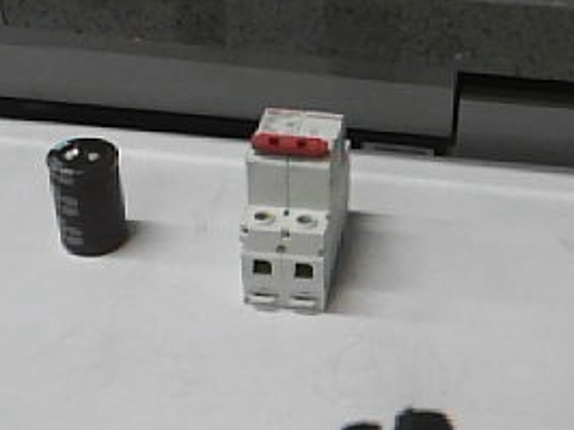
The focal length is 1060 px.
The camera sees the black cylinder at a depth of 46 cm.
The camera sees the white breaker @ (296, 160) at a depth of 43 cm.
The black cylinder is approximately 3 cm in width.
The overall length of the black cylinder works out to 5 cm.
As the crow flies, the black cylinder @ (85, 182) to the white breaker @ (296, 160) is 10 cm.
